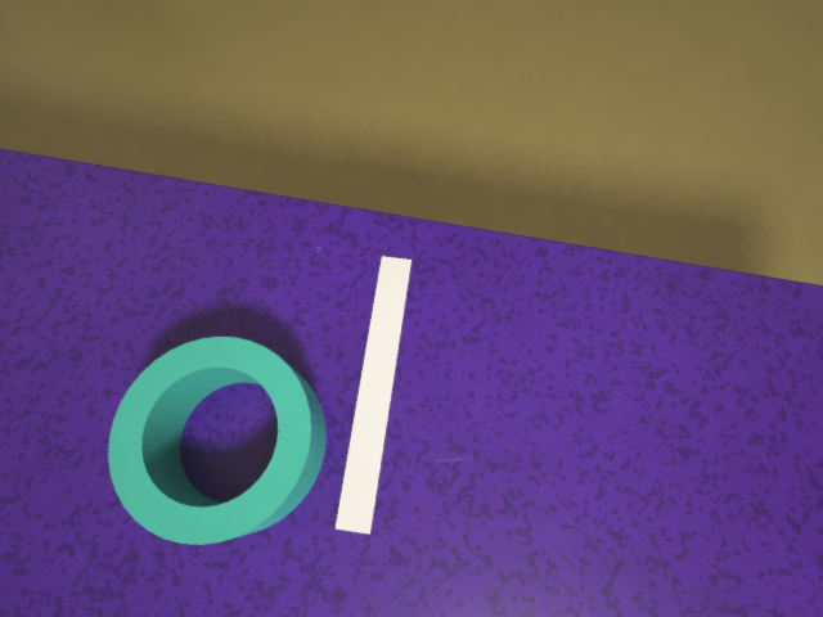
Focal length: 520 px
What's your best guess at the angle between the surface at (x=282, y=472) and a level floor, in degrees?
0
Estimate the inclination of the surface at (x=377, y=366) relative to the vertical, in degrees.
90
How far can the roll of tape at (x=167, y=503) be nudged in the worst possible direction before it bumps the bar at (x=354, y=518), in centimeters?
1.5
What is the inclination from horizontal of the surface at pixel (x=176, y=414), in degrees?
90
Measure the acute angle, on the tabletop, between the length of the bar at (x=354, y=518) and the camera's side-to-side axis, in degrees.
82
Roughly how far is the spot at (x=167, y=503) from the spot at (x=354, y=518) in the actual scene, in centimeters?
10.5
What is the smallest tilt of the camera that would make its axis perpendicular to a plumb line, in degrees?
71
